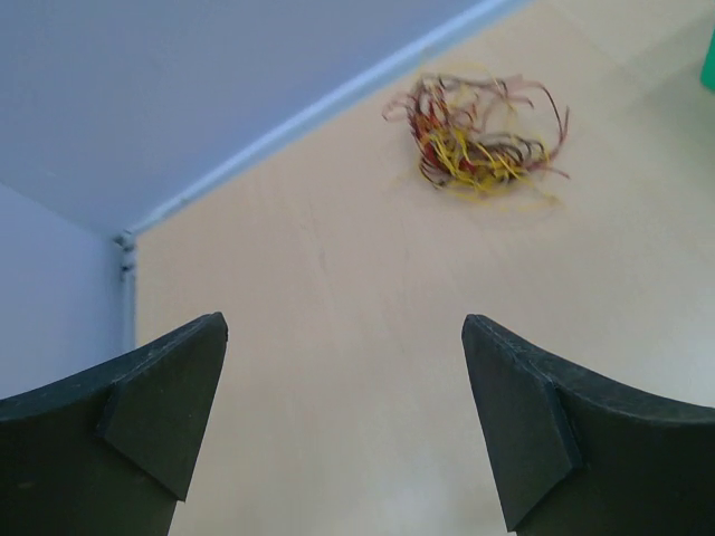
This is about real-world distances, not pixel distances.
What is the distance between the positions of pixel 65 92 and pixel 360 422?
1.309ft

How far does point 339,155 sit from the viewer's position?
432 millimetres

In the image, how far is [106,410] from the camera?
0.267 ft

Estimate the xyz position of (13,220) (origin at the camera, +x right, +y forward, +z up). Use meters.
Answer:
(-0.359, 0.447, 0.056)

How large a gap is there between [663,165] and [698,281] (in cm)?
8.8

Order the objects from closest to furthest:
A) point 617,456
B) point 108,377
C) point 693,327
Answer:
1. point 617,456
2. point 108,377
3. point 693,327

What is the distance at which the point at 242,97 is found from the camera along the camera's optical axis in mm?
456

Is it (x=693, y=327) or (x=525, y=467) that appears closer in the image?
(x=525, y=467)

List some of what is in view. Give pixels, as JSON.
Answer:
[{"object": "cables", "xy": [475, 141]}]

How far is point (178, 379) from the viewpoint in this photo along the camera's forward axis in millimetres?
112

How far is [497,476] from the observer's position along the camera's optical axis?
11.7 cm

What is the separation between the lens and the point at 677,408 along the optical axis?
0.226 feet

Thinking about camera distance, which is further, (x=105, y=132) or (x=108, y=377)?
(x=105, y=132)

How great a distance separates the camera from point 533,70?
1.238ft

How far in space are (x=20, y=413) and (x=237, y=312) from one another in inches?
13.31

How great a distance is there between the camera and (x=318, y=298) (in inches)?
14.51

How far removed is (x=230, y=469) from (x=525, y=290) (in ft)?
0.85

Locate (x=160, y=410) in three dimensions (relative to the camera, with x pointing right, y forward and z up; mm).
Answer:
(-47, 103, -32)
